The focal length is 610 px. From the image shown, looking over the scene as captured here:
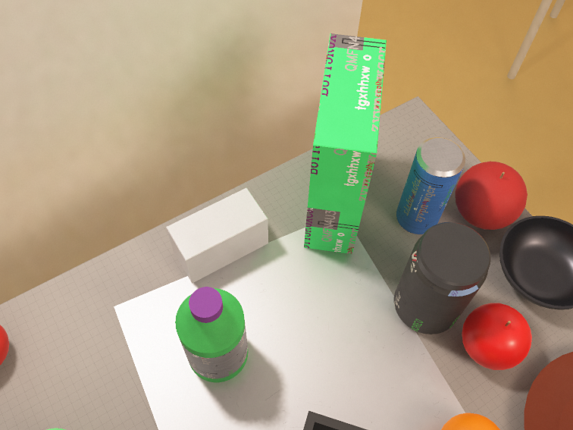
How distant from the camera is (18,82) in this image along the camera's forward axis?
2.233 ft

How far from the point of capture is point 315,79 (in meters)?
0.99

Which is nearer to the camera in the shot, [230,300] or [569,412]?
[230,300]

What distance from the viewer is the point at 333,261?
2.399 feet

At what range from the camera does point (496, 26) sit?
87.89 inches

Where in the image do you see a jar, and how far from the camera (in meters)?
(441,277), 0.576 meters

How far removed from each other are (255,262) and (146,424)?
0.22 m

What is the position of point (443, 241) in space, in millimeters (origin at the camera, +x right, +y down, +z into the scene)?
(154, 26, 596)

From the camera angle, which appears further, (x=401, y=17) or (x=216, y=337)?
(x=401, y=17)

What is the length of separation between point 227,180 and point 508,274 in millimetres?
543

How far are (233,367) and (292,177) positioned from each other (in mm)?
272

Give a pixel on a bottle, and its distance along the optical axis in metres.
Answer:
(213,334), 0.560 metres

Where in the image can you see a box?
(219, 234)

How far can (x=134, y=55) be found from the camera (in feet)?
2.44

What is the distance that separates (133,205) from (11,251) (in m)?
0.19

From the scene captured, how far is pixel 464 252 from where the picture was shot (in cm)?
59.0

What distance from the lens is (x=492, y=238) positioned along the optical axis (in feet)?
2.47

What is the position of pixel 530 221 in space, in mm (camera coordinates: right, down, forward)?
(294, 8, 729)

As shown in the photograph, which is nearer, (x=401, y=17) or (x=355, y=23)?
(x=355, y=23)

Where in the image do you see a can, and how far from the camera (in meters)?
[430, 184], 0.656 meters

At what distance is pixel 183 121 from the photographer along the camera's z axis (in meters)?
0.89
